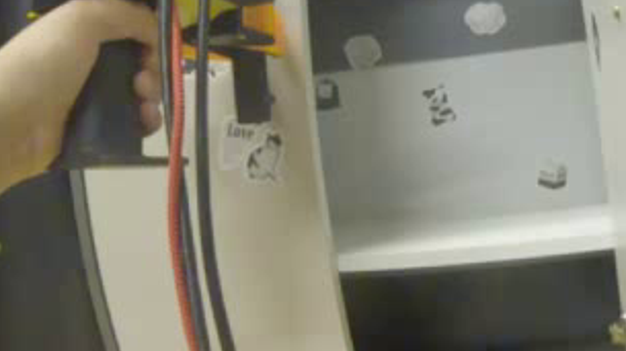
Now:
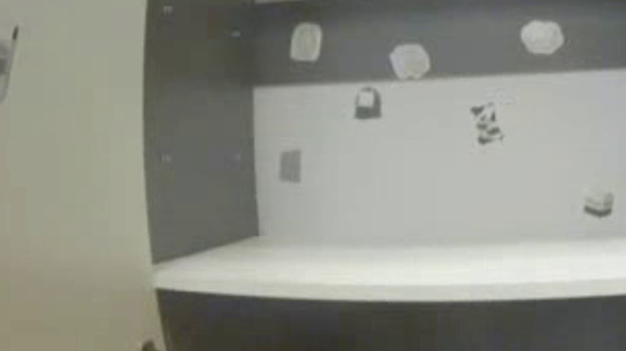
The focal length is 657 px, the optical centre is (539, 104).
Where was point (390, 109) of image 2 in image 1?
[348, 98]
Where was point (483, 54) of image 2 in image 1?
[431, 39]
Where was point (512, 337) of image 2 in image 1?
[482, 311]
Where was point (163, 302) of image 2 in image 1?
hidden
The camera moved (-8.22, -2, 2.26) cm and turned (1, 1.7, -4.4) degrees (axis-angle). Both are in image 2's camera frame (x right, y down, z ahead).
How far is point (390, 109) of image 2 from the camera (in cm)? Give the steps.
Match in image 1: (348, 98)
Lens distortion: too large to triangulate
Depth ≈ 73.0 cm
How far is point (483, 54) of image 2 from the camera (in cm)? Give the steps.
Match in image 1: (431, 39)
Lens distortion: too large to triangulate
Depth ≈ 74.4 cm
